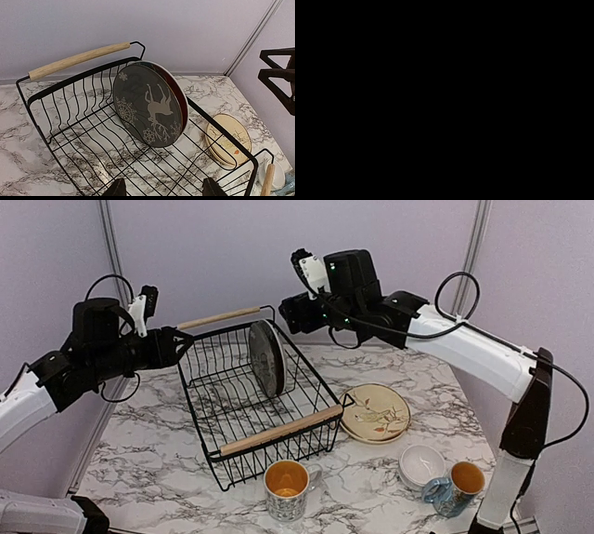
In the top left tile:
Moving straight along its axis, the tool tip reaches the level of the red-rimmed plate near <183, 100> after 9.7 inches.
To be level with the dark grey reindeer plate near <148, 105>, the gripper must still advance 11.7 inches.
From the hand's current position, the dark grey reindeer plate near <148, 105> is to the left.
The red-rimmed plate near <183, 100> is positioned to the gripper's right.
